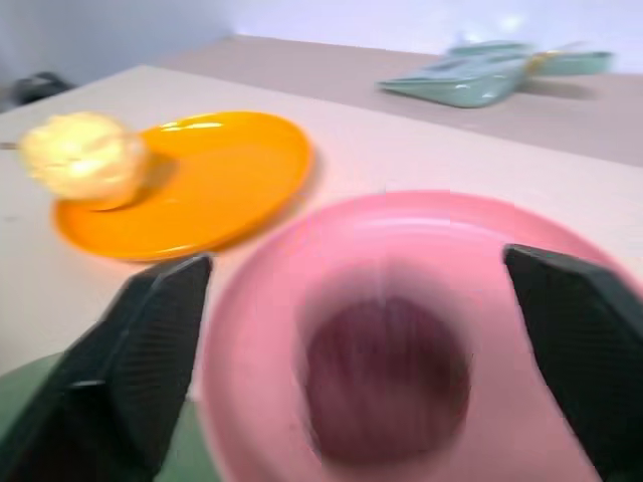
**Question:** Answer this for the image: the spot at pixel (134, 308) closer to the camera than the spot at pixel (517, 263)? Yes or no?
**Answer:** Yes.

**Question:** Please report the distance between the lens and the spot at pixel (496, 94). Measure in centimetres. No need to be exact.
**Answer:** 39

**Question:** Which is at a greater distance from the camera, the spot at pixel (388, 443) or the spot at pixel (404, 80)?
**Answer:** spot at pixel (404, 80)

